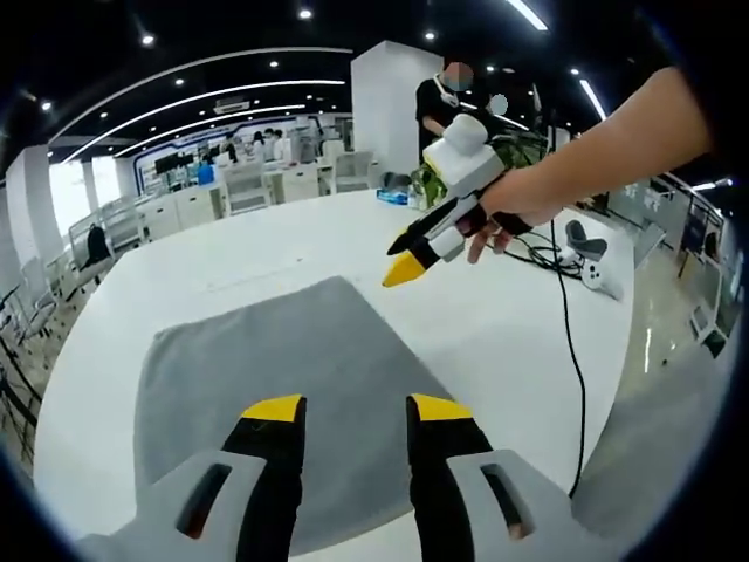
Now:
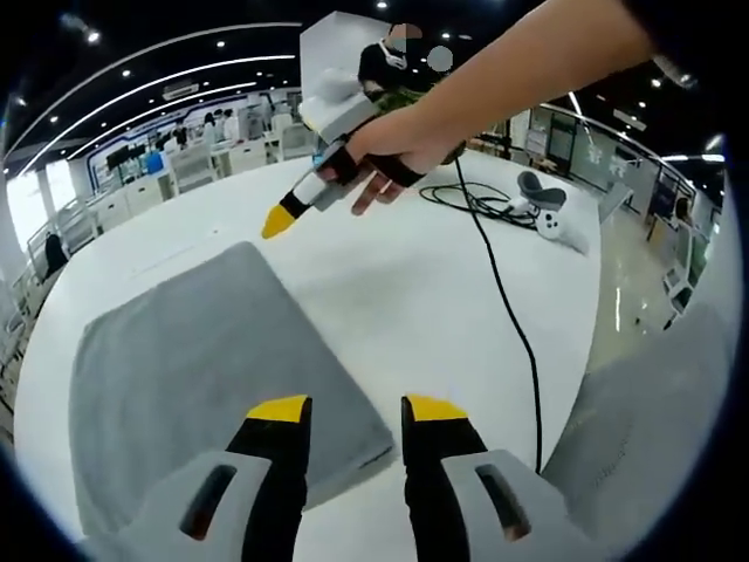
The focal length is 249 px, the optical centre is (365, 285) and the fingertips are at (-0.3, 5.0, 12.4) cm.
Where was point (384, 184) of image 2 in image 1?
[491, 236]
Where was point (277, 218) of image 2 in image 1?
[404, 266]
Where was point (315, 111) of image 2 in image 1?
[447, 162]
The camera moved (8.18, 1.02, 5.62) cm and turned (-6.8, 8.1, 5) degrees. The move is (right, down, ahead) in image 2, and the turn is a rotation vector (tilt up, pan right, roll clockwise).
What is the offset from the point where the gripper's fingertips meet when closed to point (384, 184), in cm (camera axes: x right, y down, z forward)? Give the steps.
In image 1: (491, 236)
Lens distortion: too large to triangulate
Depth by eye ≈ 27.1 cm
Right of the camera ≈ 2.1 cm
Down from the camera ≈ -11.6 cm
From the fingertips = (right, down, depth) − fingertips = (2.1, -11.6, 27.1) − (-0.3, 5.0, 12.4) = (2.4, -16.6, 14.7) cm
Between the fingers? no
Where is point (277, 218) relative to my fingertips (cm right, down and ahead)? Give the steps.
In image 1: (404, 266)
Lens distortion: small
Without the rotation = (404, 266) rotated by (6.8, -8.1, -5) degrees = (366, 234)
Shift in x = 366 − 277 = 89 px
Pixels from centre = 366 − 365 = 1 px
Depth = (focal length × move right − pixels from centre × move ahead) ÷ shift = (249 × 8.18 − 1 × 5.62) ÷ 89 = (2036.82 − 5.62) ÷ 89 = 2031.2 ÷ 89 = 22.8 cm
Right of the camera ≈ -8.7 cm
Down from the camera ≈ -6.5 cm
From the fingertips = (right, down, depth) − fingertips = (-8.7, -6.5, 22.8) − (-0.3, 5.0, 12.4) = (-8.4, -11.5, 10.4) cm
Between the fingers? no
